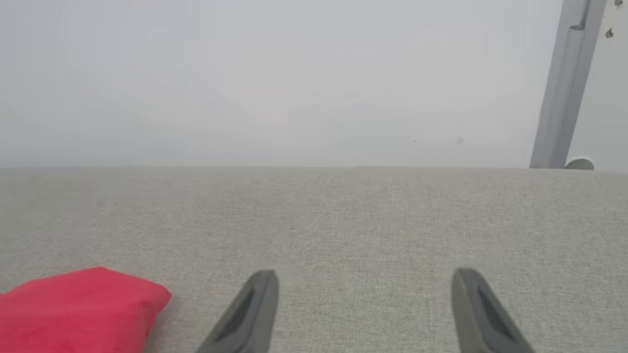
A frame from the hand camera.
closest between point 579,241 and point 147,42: point 579,241
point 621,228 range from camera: 0.33 metres
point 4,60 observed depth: 0.66 metres
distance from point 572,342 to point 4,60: 0.79 metres
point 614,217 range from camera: 0.35 metres
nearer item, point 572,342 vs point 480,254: point 572,342
